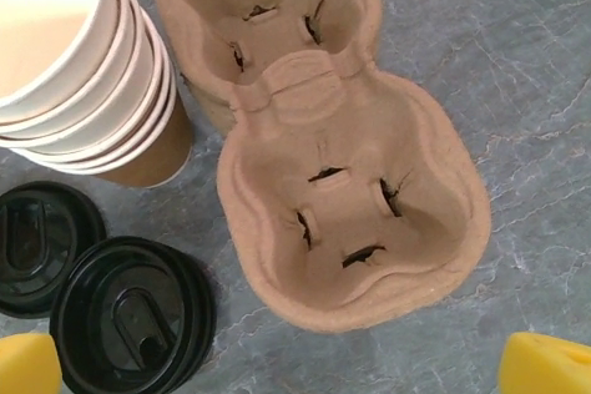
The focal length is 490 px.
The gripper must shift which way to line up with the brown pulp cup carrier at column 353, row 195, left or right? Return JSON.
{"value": "right"}
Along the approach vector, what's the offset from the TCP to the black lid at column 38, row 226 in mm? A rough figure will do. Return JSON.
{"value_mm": 193}
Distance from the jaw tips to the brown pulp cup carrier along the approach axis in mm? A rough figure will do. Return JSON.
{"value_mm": 147}
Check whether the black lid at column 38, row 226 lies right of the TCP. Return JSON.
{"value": false}
